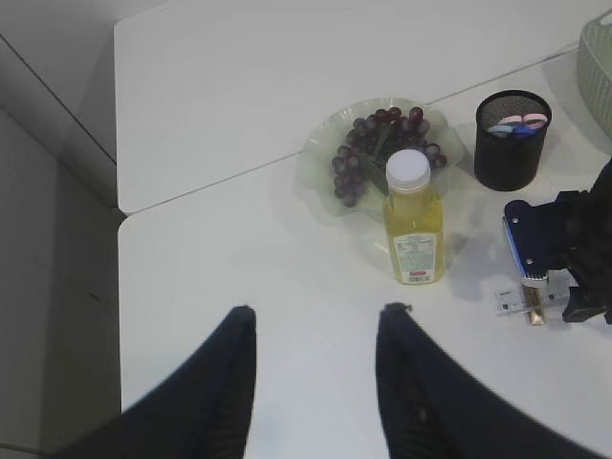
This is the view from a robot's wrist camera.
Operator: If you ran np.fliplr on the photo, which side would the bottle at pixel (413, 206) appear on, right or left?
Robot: left
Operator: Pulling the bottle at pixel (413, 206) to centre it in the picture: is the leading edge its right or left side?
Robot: left
